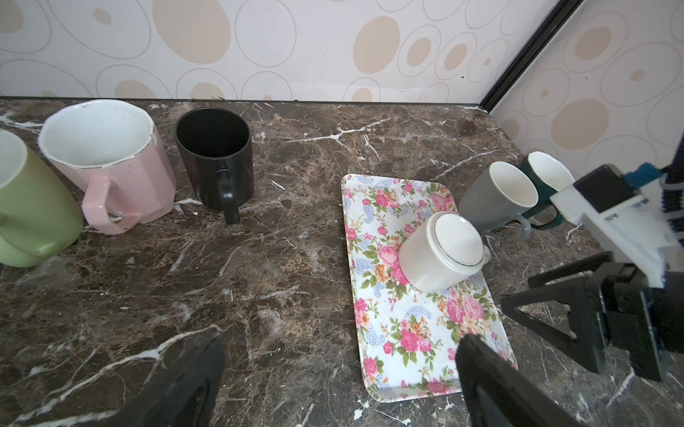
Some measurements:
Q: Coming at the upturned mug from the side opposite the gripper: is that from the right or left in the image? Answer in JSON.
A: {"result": "right"}
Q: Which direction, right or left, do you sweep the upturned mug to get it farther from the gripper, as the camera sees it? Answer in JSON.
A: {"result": "right"}
